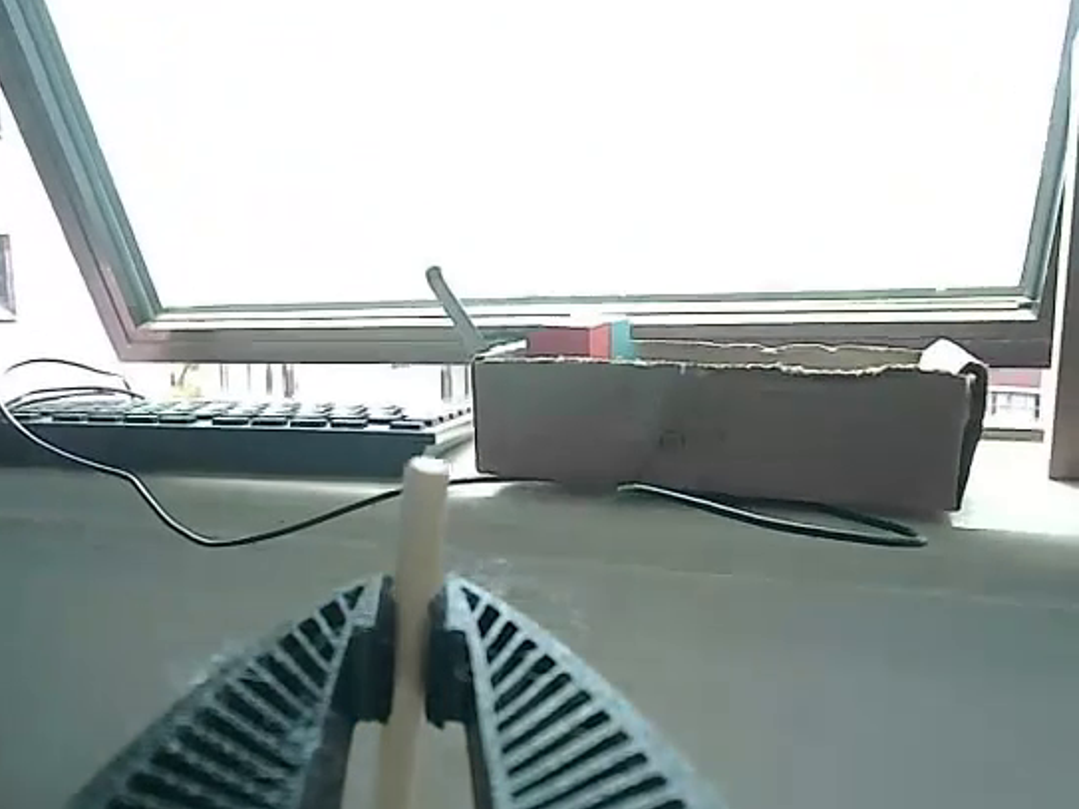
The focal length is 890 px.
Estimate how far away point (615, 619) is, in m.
0.379
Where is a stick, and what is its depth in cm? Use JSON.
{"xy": [418, 571], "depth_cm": 12.7}
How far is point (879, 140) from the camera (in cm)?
63.8
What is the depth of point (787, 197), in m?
0.676
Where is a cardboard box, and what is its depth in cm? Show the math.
Location: (797, 422)
Endpoints: (477, 427), (980, 427)
Size in the image = 980 − 477 = 503 px
Actual size ≈ 18.5 cm
Distance from the camera = focal length × actual size / size in the image = 890 × 18.5 / 503 = 32.7 cm
